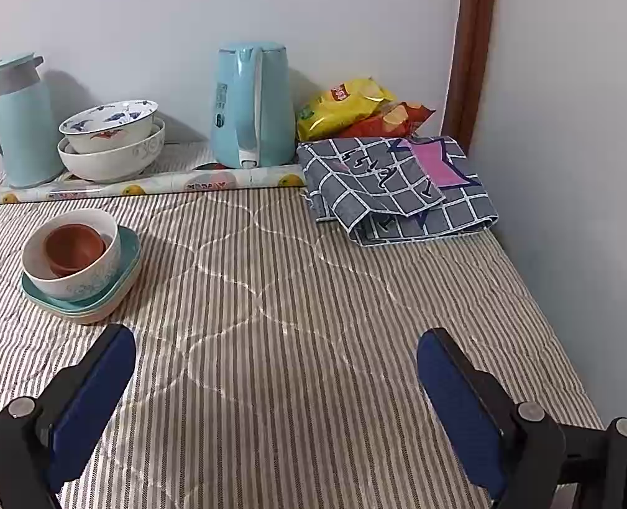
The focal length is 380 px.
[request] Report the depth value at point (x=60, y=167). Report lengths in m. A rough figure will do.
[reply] 0.59 meters
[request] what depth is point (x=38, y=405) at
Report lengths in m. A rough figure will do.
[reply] 0.07 meters
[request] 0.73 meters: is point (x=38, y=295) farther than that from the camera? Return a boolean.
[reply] False
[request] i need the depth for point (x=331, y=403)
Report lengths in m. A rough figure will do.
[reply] 0.33 meters
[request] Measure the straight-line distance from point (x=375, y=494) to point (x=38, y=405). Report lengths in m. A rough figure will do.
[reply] 0.28 meters
